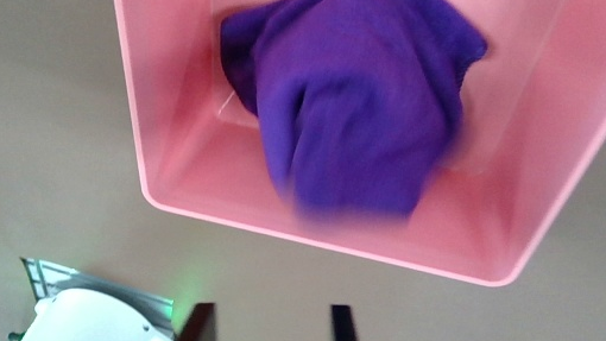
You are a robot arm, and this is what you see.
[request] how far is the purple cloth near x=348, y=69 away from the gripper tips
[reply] 14.5 centimeters, roughly.
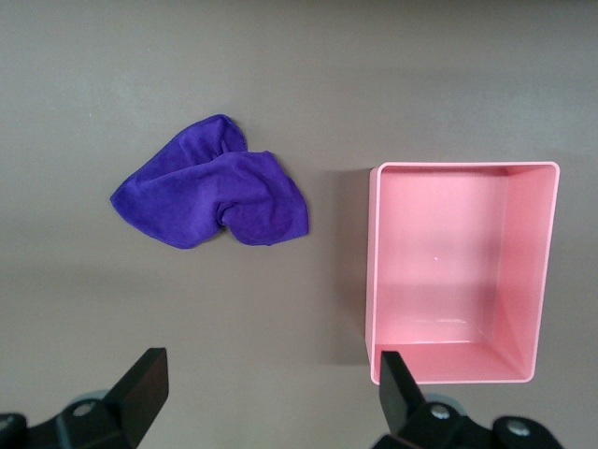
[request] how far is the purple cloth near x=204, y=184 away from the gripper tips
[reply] 44.0 centimeters, roughly.
